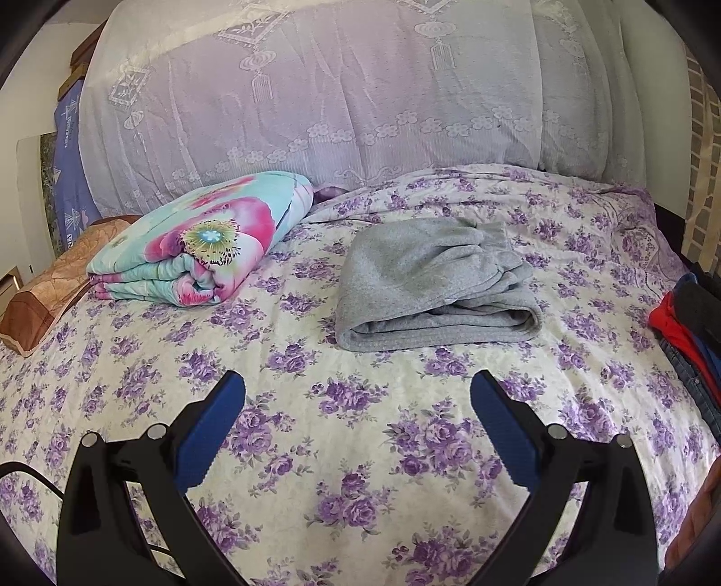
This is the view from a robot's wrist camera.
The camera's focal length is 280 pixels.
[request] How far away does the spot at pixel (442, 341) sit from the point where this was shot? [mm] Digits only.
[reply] 292
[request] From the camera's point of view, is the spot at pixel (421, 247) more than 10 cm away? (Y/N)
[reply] Y
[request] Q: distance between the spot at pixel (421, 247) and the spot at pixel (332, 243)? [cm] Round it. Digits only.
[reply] 24
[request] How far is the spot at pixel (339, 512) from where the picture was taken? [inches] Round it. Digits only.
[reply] 6
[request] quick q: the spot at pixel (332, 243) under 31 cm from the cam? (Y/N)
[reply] N
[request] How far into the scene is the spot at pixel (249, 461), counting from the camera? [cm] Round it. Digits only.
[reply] 18
